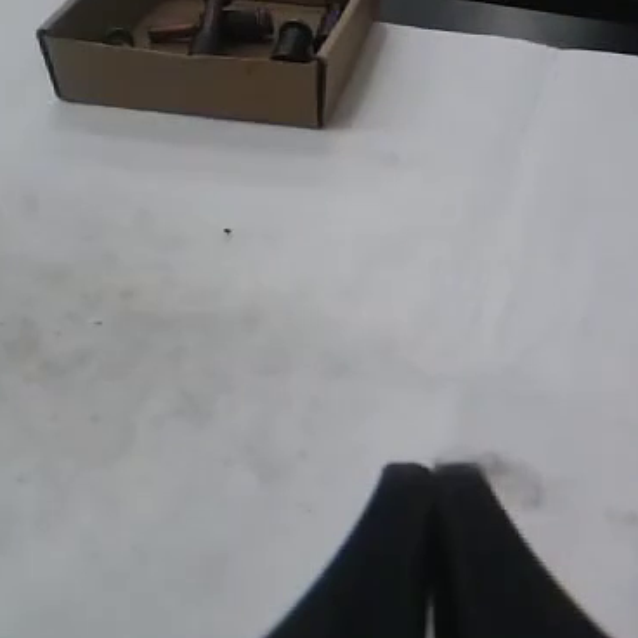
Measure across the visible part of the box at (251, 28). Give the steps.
True size: about 16.5 cm
Edge pixels: (58, 11), (363, 39)
Size in the image = sqrt((363 - 58)^2 + (39 - 11)^2) = 306 px
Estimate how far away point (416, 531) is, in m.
0.095
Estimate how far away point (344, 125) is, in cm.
45.5
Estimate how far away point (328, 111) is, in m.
0.457
